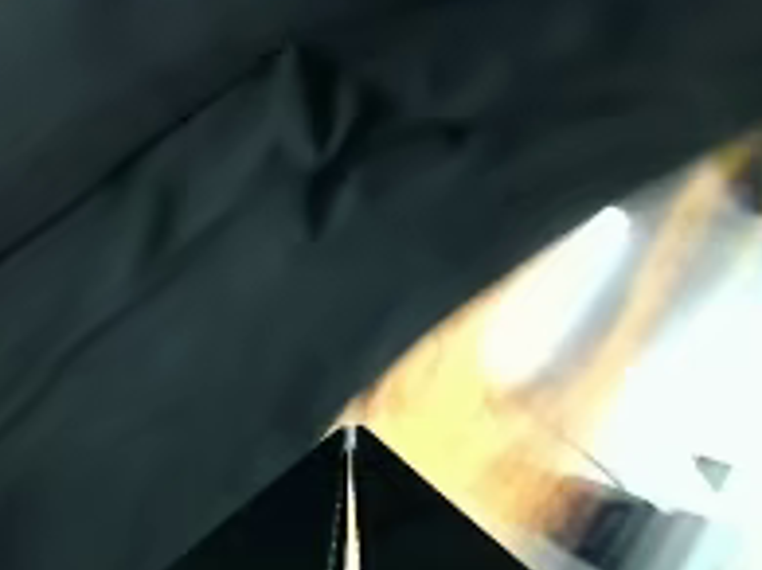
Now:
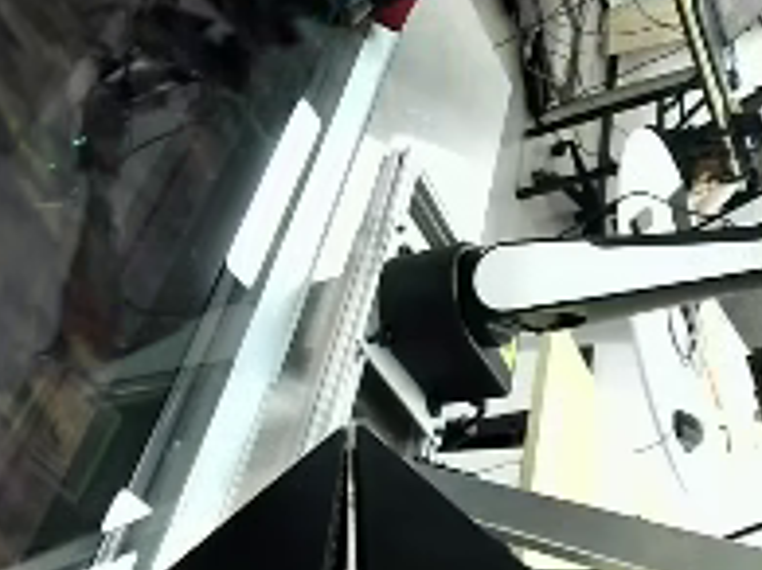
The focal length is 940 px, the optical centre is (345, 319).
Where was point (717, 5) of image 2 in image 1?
out of view
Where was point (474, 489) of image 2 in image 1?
out of view
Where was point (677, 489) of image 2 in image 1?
out of view
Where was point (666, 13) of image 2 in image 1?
out of view
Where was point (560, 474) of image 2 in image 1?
out of view
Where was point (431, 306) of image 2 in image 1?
out of view
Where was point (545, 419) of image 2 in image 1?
out of view
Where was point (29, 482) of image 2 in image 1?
out of view
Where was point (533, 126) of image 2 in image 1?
out of view
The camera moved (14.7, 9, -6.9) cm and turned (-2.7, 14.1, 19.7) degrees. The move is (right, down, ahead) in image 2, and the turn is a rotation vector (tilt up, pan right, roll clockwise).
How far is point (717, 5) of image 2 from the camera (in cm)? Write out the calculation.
Match in image 1: out of view, so can't triangulate
Depth by eye ≈ 266.5 cm
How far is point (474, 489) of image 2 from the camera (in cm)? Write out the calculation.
Match in image 1: out of view, so can't triangulate
Depth by eye ≈ 60.4 cm
